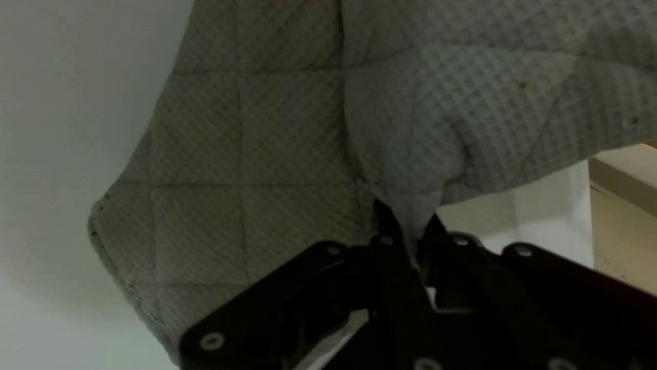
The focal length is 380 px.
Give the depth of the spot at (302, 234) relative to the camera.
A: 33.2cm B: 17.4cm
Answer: B: 17.4cm
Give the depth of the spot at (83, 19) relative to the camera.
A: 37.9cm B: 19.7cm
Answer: B: 19.7cm
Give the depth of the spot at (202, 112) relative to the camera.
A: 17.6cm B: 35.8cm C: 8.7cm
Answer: A: 17.6cm
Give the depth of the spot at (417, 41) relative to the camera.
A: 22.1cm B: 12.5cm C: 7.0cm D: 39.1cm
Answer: B: 12.5cm
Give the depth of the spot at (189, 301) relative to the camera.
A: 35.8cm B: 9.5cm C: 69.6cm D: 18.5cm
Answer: D: 18.5cm
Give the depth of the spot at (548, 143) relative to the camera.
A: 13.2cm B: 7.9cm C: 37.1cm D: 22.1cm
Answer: A: 13.2cm
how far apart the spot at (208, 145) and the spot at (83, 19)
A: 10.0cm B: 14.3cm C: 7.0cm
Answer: A: 10.0cm
